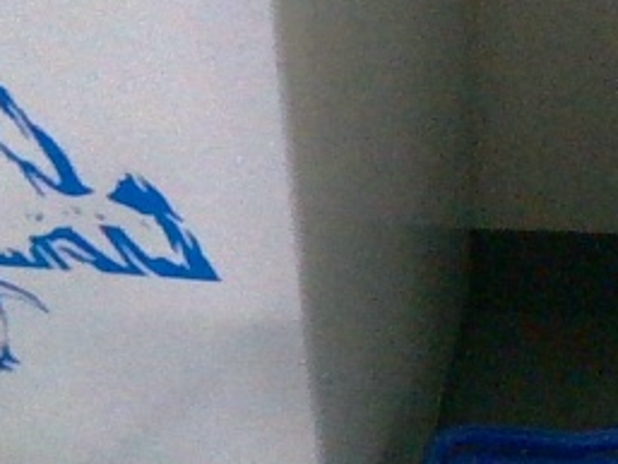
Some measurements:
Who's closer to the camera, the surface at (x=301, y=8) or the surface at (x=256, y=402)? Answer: the surface at (x=301, y=8)
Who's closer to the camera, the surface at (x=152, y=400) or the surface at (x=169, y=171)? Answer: the surface at (x=169, y=171)
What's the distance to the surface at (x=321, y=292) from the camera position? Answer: 41.4 centimeters
